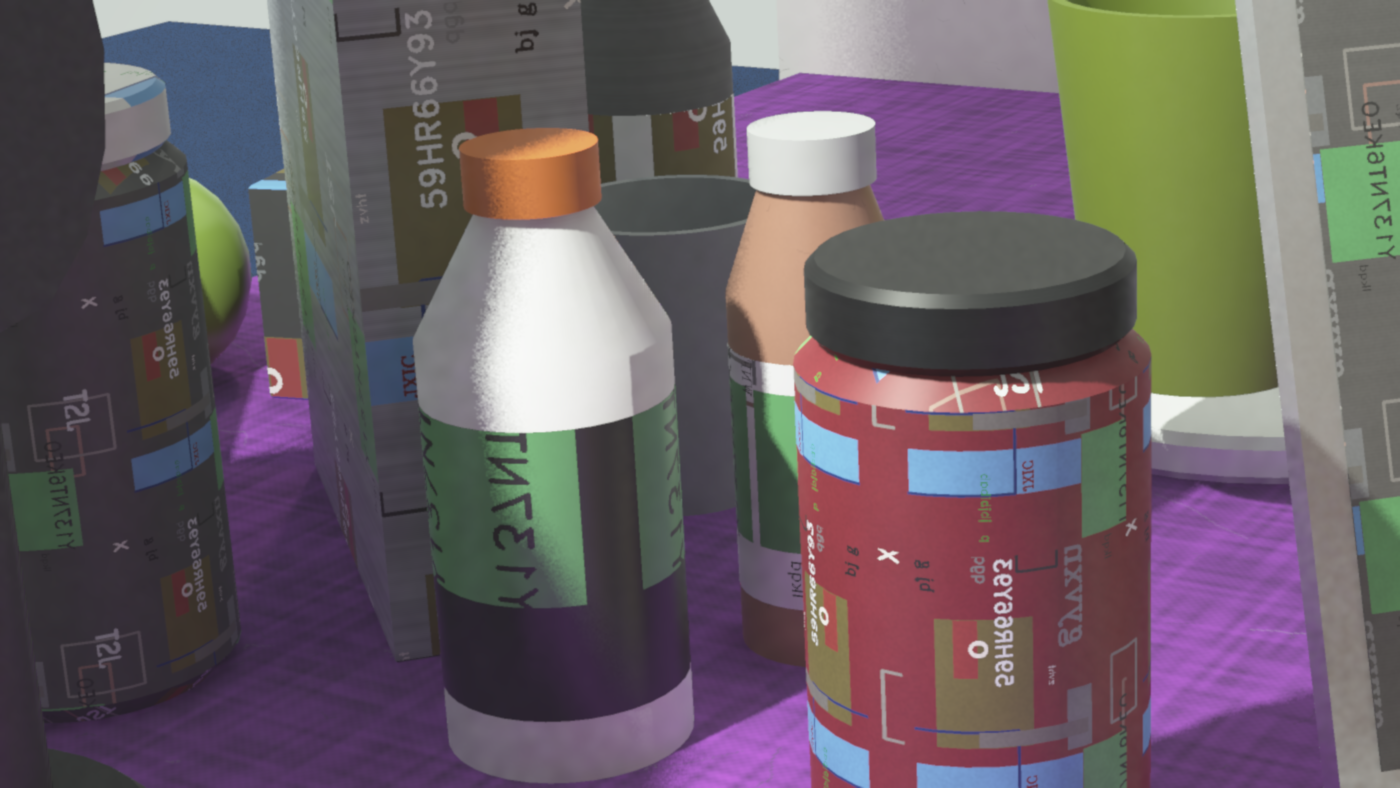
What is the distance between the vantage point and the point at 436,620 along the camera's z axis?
65.4 centimetres

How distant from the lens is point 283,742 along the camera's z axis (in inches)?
24.25

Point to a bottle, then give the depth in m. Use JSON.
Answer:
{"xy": [552, 477], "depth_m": 0.566}

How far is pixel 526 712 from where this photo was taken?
23.00 inches

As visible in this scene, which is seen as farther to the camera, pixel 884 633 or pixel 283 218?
pixel 283 218

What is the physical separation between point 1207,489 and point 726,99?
0.19 m

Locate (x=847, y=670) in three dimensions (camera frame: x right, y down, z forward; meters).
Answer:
(0.027, 0.051, 0.489)

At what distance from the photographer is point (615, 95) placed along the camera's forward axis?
2.616 ft

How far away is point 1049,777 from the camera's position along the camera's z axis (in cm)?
48.4

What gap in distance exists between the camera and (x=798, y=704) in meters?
0.62

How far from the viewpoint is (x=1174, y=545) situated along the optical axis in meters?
0.70

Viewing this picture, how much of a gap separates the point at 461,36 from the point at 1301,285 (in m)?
0.20

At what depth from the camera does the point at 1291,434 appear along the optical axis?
0.53 meters

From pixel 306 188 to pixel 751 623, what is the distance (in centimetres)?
17.5

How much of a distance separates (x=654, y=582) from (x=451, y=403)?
6.1 cm

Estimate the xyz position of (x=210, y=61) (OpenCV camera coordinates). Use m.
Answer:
(-1.174, -0.798, 6.348)

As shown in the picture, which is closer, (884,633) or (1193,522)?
(884,633)
